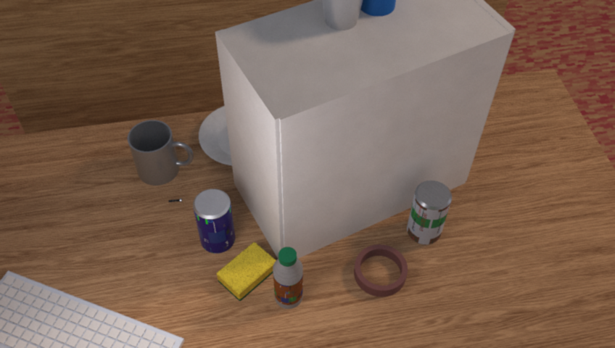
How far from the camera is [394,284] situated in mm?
1172

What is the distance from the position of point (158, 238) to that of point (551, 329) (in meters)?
0.73

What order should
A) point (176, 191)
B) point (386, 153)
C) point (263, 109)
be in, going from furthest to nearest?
1. point (176, 191)
2. point (386, 153)
3. point (263, 109)

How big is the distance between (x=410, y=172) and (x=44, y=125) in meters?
1.12

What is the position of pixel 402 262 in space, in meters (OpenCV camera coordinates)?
(0.174, 0.162, 1.199)

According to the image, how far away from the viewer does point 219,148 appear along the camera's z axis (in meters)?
1.39

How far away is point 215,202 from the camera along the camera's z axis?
1.16m

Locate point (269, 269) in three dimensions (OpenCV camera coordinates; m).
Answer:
(-0.069, 0.172, 1.189)

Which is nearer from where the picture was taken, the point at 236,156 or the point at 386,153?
the point at 386,153

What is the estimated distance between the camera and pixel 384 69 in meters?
0.98

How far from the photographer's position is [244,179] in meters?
1.24

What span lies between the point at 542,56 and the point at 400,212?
6.069 feet

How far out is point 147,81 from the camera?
69.68 inches

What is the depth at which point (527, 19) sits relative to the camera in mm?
3003

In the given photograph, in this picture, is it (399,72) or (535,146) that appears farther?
(535,146)

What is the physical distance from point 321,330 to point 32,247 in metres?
0.57

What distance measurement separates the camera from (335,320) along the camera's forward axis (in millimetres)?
1154
